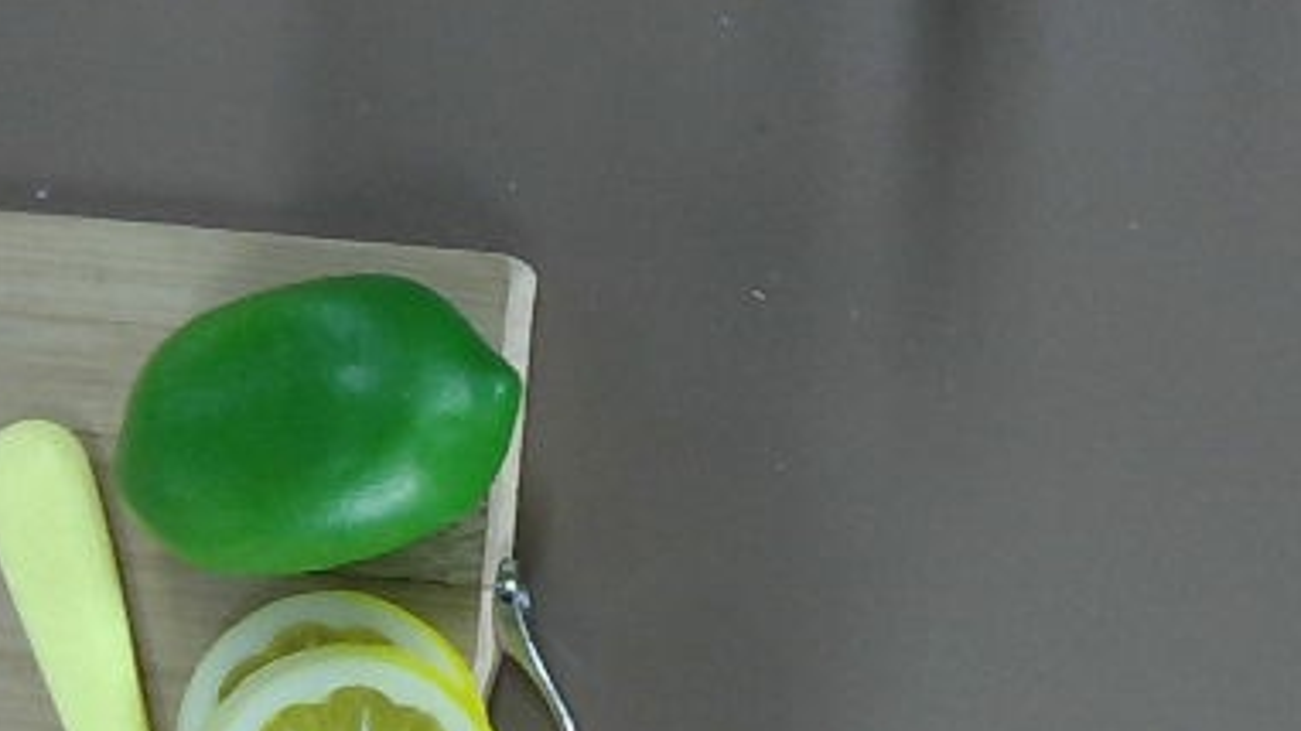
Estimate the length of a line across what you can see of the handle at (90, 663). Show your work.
True size: about 1.8 cm
Edge pixels: (43, 678), (135, 649)
Size in pixels = sqrt((135 - 43)^2 + (678 - 649)^2) = 96 px
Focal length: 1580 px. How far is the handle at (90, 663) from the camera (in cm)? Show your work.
Depth = focal length * true size / size in pixels = 1580 * 1.8 / 96 = 29.6 cm
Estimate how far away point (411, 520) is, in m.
0.271
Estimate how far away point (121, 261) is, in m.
0.308
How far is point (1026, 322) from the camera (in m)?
0.321
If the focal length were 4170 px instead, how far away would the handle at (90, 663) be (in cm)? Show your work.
Depth = focal length * true size / size in pixels = 4170 * 1.8 / 96 = 78.2 cm
